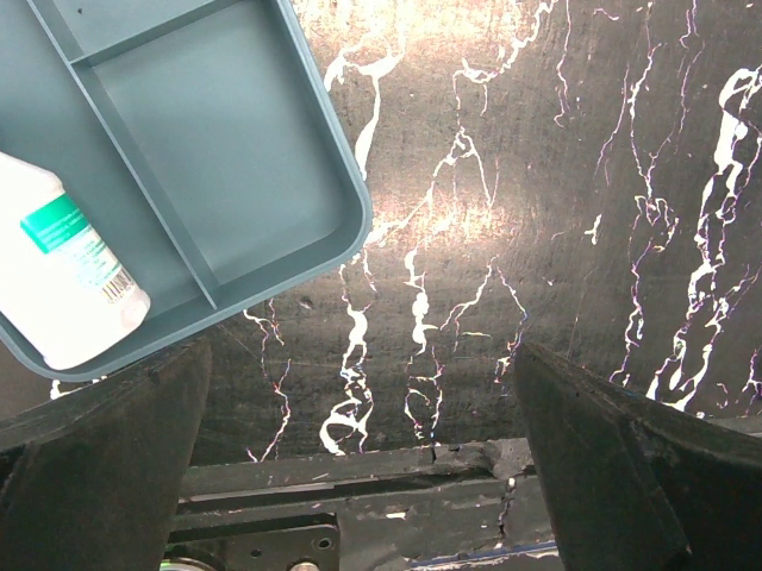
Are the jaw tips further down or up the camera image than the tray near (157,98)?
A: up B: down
B
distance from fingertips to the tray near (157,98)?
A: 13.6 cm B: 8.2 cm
A
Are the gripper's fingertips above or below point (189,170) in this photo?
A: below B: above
A
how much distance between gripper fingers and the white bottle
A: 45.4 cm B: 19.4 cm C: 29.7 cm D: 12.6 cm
D
